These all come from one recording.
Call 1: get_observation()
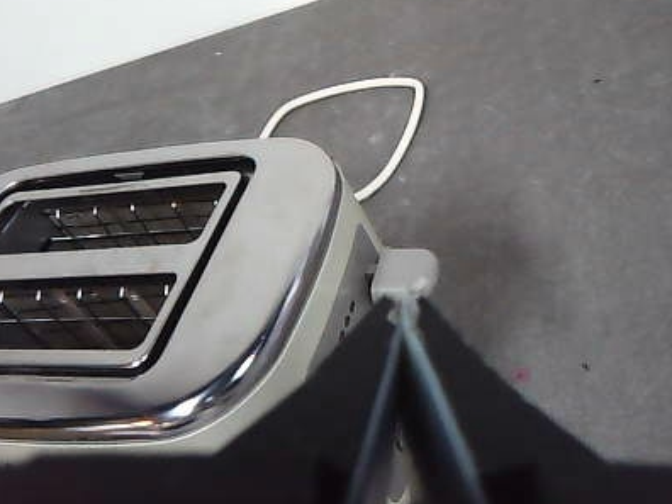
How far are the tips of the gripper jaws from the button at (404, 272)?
~0.209 m.
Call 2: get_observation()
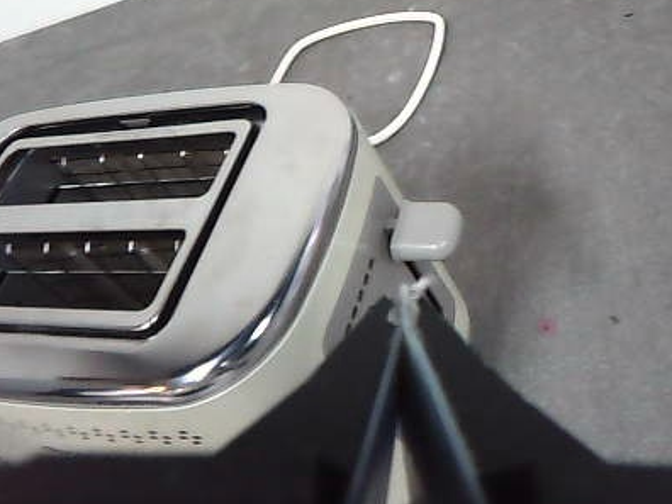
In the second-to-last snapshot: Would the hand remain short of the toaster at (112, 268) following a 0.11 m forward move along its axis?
Yes.
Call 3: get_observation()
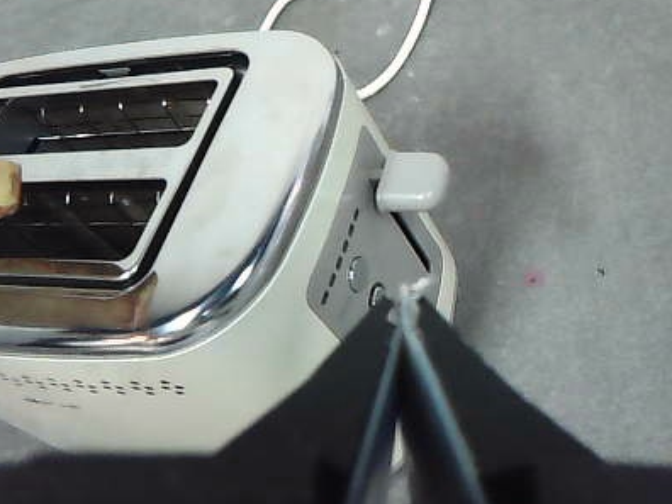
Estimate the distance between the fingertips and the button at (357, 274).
~0.172 m.
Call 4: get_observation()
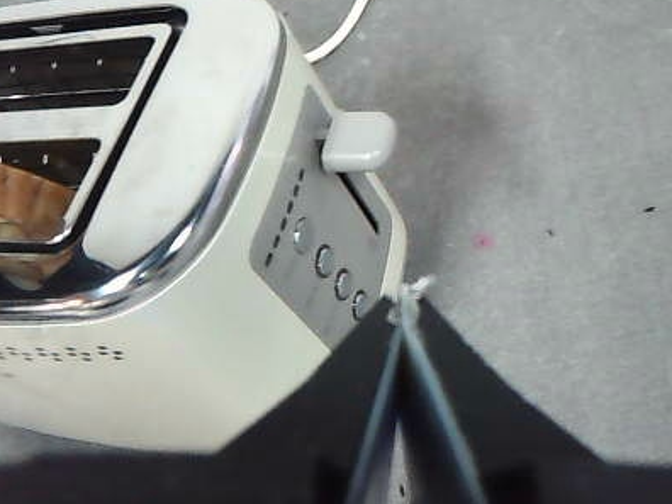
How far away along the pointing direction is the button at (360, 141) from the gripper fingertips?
~0.177 m.
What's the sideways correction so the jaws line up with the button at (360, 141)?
0.022 m to the left.
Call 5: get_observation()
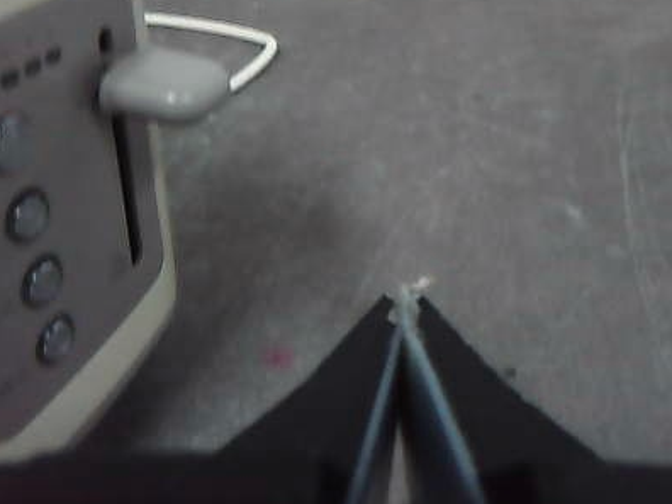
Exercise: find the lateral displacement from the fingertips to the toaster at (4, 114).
0.093 m to the left.
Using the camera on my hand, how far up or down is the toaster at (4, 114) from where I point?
0.020 m up.
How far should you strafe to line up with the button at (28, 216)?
0.095 m to the left.
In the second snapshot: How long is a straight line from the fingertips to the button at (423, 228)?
~0.189 m.
